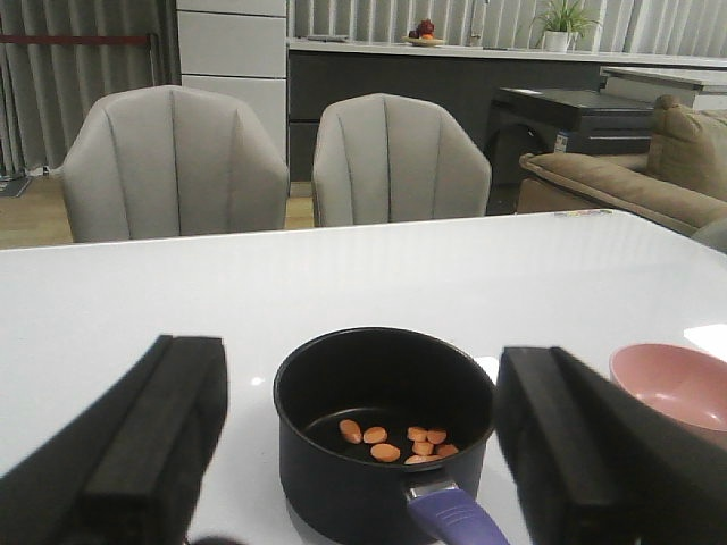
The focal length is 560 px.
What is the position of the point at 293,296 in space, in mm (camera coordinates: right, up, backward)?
(-92, -62, -732)

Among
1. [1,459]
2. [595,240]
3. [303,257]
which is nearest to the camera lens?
[1,459]

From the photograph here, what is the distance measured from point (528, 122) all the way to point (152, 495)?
2.32 metres

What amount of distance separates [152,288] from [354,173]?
75.1 centimetres

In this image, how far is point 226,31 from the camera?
9.067 feet

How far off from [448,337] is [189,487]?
1.928 ft

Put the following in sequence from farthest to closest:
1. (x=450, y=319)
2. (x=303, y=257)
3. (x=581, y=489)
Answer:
(x=303, y=257)
(x=450, y=319)
(x=581, y=489)

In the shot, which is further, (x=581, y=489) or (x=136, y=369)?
(x=136, y=369)

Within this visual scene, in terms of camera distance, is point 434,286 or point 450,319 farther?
point 434,286

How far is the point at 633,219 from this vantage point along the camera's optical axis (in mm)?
1124

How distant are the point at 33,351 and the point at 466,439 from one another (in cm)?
44.8

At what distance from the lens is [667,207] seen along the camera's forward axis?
1.51 meters

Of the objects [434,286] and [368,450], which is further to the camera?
[434,286]

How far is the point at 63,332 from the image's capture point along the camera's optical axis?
62.3cm

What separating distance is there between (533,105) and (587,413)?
90.41 inches

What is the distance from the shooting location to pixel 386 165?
4.750 feet

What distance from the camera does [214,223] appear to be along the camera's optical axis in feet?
4.32

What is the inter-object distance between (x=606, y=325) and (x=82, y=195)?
0.98 metres

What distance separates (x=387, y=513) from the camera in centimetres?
36.7

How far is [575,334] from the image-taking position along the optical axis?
68.9 centimetres

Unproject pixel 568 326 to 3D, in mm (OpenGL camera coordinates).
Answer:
(257, -96, -706)

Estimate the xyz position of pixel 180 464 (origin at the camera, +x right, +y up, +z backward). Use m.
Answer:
(-0.029, -0.034, -0.088)

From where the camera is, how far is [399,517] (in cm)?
36.8
